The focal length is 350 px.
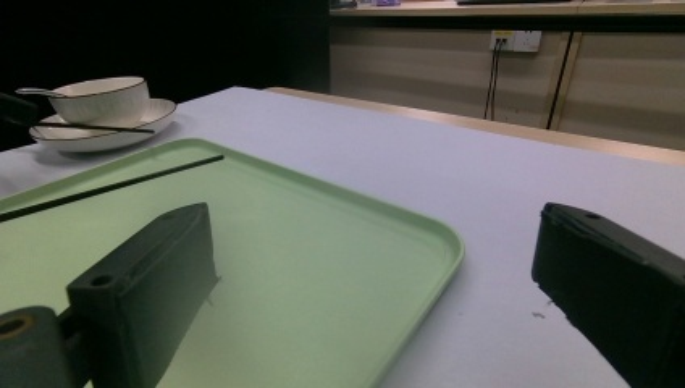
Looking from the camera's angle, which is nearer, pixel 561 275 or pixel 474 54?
pixel 561 275

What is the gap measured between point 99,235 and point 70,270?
1.66 inches

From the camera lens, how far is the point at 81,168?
41.1cm

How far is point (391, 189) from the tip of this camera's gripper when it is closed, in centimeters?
22.8

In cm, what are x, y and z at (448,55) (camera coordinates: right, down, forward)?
(47.1, -61.0, 155.0)

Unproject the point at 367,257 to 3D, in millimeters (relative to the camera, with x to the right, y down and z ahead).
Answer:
(18, 46, 252)

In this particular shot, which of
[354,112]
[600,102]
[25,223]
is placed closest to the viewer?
[25,223]

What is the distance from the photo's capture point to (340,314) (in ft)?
0.69

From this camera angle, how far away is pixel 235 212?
1.016 ft

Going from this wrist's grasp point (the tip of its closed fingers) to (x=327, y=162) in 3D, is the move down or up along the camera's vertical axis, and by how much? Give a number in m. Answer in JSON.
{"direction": "up", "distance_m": 0.042}

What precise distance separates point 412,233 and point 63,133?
480 mm

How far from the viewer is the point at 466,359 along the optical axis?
18.5cm

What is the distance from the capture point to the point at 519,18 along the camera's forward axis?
1.33 metres

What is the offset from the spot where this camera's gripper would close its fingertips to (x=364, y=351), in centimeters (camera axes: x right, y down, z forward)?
(0.3, 7.9, 7.8)

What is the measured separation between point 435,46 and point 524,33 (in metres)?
0.37

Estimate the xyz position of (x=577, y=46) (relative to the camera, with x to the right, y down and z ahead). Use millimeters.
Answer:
(861, -539, 1274)

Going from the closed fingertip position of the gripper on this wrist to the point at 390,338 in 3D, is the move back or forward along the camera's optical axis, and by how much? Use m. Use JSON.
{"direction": "forward", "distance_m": 0.084}

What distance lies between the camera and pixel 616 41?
1.21 meters

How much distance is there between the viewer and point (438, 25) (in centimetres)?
151.2

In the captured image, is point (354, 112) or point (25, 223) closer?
point (25, 223)

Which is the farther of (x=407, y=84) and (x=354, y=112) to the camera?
(x=407, y=84)

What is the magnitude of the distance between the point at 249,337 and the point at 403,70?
169.5cm

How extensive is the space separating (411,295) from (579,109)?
4.878 feet

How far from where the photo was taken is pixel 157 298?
0.07 metres

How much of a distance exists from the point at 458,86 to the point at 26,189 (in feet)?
5.14

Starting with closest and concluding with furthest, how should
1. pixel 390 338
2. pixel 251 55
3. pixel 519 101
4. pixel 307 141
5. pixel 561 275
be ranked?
pixel 561 275 < pixel 390 338 < pixel 307 141 < pixel 251 55 < pixel 519 101

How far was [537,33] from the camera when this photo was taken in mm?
1309
